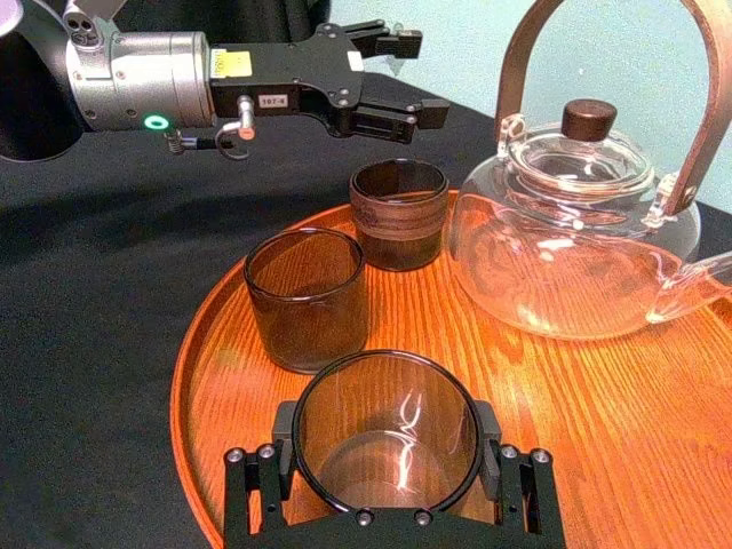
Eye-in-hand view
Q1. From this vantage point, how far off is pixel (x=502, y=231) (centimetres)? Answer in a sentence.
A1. The camera is separated from pixel (x=502, y=231) by 25.7 cm.

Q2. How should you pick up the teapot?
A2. Grip it firmly by its arched overhead handle and lift it slowly, keeping it level so the glass doesn't knock against anything.

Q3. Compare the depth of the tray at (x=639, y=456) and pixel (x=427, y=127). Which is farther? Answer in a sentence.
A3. Between the tray at (x=639, y=456) and pixel (x=427, y=127), the greater distance from the camera belongs to pixel (x=427, y=127).

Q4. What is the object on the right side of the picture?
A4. A clear glass teapot

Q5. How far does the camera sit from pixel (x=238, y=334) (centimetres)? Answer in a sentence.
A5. Relative to the camera, pixel (x=238, y=334) sits at a depth of 29.0 cm.

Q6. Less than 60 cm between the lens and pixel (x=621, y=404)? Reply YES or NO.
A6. YES.

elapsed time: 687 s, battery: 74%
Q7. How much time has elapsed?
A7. 687 seconds

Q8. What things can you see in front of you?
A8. I can see three glass cups, a glass teapot with a wooden handle, a round wooden tray, a black cloth and another robot arm.

